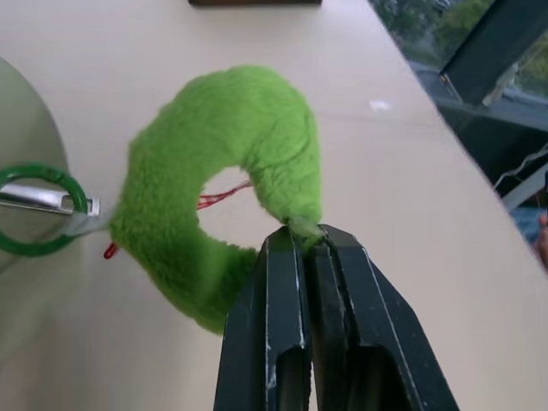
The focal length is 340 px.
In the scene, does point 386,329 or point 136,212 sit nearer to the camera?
point 386,329

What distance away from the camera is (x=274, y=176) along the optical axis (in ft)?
0.311

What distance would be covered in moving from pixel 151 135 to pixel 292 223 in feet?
0.142

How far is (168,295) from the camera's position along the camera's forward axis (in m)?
0.088

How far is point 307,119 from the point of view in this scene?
3.88 inches

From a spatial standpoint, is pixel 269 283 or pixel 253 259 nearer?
pixel 269 283

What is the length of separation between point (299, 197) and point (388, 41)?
0.475m

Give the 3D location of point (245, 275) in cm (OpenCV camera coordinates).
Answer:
(-0.8, 1.9, 9.3)

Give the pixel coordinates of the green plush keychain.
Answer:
(225, 171)

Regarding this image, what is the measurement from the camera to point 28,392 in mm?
149

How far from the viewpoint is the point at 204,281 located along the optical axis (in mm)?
87

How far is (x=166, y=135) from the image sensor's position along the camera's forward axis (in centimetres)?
8.6

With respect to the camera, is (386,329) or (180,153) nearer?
(386,329)

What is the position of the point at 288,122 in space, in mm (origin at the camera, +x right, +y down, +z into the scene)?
(4, -23, 96)

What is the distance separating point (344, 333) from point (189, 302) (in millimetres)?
44

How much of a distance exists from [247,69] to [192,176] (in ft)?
0.117

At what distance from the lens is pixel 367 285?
0.066 m

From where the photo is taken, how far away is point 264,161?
95 mm
